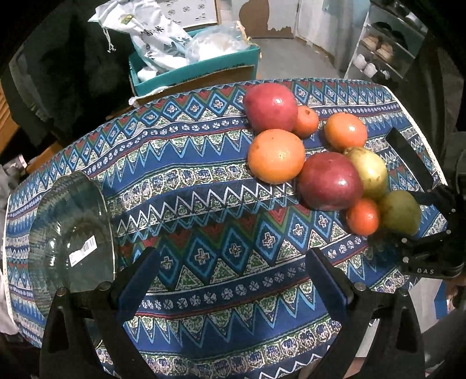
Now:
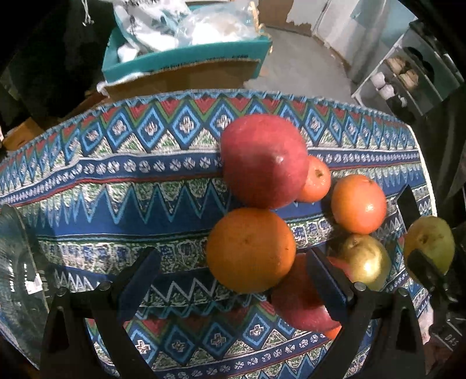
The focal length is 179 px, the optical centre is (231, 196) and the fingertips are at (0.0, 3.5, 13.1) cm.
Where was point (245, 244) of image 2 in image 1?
[272, 140]
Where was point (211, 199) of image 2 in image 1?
[244, 140]
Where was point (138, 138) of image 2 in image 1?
[187, 113]
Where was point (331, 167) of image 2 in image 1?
[321, 117]
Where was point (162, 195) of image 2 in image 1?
[211, 142]
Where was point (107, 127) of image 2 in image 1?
[162, 110]
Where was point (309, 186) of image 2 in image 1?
[303, 119]
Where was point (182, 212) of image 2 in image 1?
[226, 149]
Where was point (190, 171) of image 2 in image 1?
[227, 127]
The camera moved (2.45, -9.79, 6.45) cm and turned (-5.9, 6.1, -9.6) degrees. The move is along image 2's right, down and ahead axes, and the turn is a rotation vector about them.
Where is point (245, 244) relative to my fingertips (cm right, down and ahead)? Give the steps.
In image 1: (272, 140)
Lens distortion: small
Without the rotation = (272, 140) rotated by (5.9, -6.1, 9.6) degrees = (264, 127)
Parallax in y = 127 - 244 = -117 px
Pixels from centre = 127 - 196 = -69 px
Depth = (focal length × move down - pixels from centre × move ahead) / parallax = (179 × (-9.79) - (-69) × 6.45) / (-117) = (-1752.41 - (-445.05)) / (-117) = -1307.36 / (-117) = 11.2 cm
Right of the camera = (x - centre x) × depth / focal length = (245 - 231) × 11.2 / 179 = 0.9 cm
Down from the camera = (y - centre y) × depth / focal length = (244 - 196) × 11.2 / 179 = 3.0 cm
Offset = (right, down, depth) - fingertips = (0.9, 3.0, 11.2) - (0.0, 3.5, 13.1) = (0.9, -0.5, -1.9) cm
If I closed now, would that point be between the fingertips? yes
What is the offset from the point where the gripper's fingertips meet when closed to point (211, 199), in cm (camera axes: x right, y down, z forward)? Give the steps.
In image 1: (244, 140)
Lens distortion: small
Without the rotation = (244, 140) rotated by (5.9, -6.1, 9.6) degrees = (236, 121)
Parallax in y = 121 - 199 = -78 px
Pixels from centre = 121 - 196 = -75 px
Depth = (focal length × move down - pixels from centre × move ahead) / parallax = (179 × (-9.79) - (-75) × 6.45) / (-78) = (-1752.41 - (-483.75)) / (-78) = -1268.66 / (-78) = 16.3 cm
Right of the camera = (x - centre x) × depth / focal length = (211 - 231) × 16.3 / 179 = -1.8 cm
Down from the camera = (y - centre y) × depth / focal length = (199 - 196) × 16.3 / 179 = 0.3 cm
Offset = (right, down, depth) - fingertips = (-1.8, 0.3, 16.3) - (0.0, 3.5, 13.1) = (-1.8, -3.2, 3.2) cm
If I closed now, would that point be between the fingertips? no
